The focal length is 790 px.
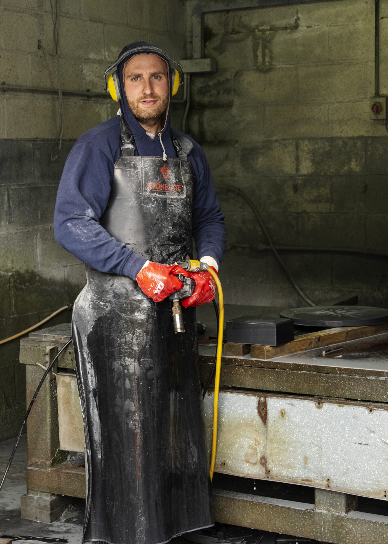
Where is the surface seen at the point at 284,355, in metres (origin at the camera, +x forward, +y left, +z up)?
(2.45, -0.28, -0.26)

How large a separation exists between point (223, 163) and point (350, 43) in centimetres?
105

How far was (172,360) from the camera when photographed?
90.5 inches

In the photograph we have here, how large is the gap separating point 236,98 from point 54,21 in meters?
1.33

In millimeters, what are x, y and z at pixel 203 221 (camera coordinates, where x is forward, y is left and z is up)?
(2534, -31, 160)

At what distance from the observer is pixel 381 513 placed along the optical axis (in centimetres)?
263

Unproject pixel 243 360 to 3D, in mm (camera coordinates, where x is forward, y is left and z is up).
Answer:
(2438, -151, -270)

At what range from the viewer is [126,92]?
7.48ft

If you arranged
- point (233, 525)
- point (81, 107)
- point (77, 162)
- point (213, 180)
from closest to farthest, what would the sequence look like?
point (77, 162), point (233, 525), point (81, 107), point (213, 180)

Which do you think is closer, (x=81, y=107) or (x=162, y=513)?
(x=162, y=513)

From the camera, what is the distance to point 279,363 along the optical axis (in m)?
2.37

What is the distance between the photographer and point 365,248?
14.9ft

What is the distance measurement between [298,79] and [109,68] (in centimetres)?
258

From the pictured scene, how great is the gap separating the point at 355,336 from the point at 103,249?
0.97 m

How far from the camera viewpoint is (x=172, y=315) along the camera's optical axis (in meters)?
2.29

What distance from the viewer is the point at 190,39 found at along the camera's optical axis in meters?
4.96

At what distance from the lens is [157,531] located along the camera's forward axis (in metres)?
2.24

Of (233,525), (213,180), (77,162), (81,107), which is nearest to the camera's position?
(77,162)

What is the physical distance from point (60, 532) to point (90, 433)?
575mm

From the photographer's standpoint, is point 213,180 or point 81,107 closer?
point 81,107

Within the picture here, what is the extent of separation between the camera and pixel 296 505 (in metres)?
2.44

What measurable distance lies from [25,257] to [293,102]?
1.86 meters

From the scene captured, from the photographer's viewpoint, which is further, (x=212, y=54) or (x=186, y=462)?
(x=212, y=54)
